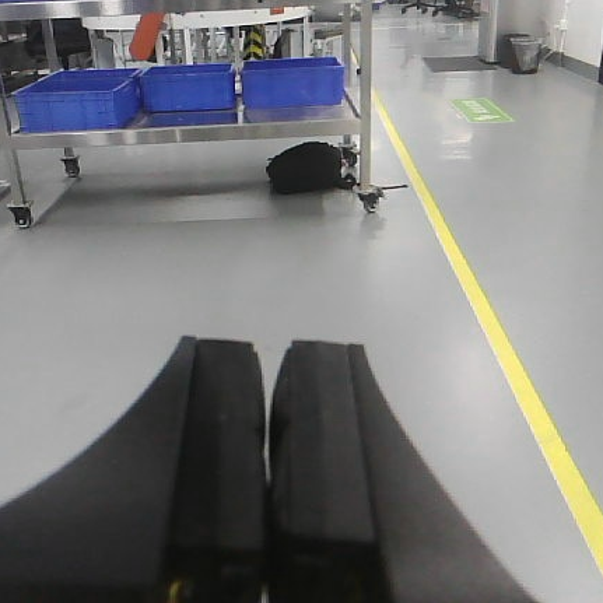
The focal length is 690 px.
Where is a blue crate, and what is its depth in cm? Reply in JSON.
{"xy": [295, 81], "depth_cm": 296.1}
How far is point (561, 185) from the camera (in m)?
2.971
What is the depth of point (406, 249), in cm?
242.4
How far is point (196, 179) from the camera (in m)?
3.326
